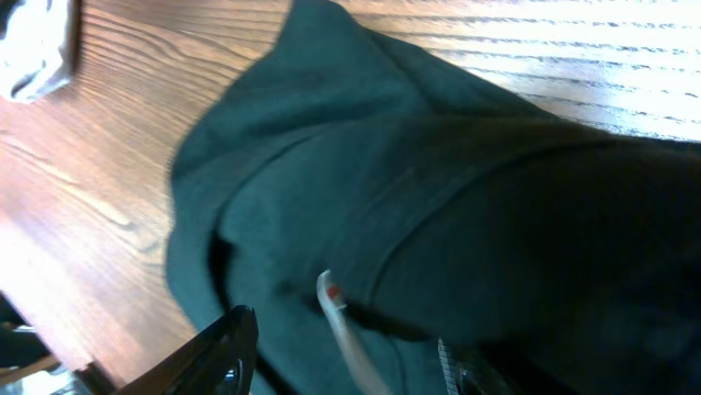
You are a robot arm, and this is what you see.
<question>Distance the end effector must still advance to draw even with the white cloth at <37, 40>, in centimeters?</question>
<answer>23.5cm</answer>
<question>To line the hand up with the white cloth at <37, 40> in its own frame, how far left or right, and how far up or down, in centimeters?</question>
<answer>left by 25.0cm / up by 6.8cm</answer>
